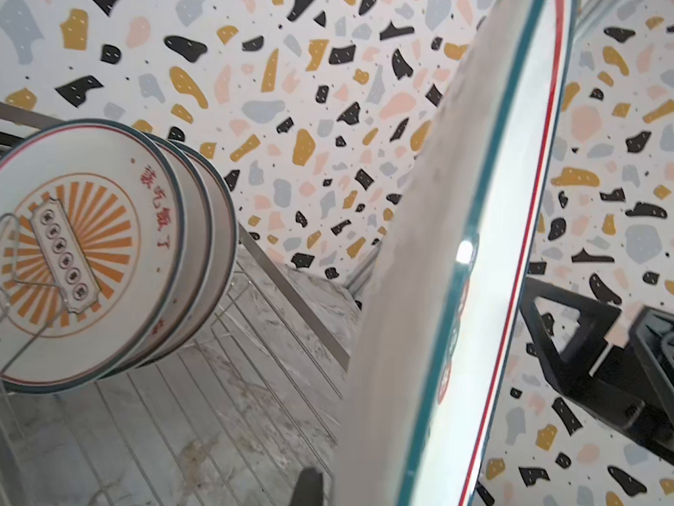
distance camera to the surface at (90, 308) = 294 mm
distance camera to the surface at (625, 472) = 669 mm
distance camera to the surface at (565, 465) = 714 mm
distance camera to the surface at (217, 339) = 510 mm
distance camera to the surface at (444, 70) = 754 mm
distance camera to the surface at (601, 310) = 301 mm
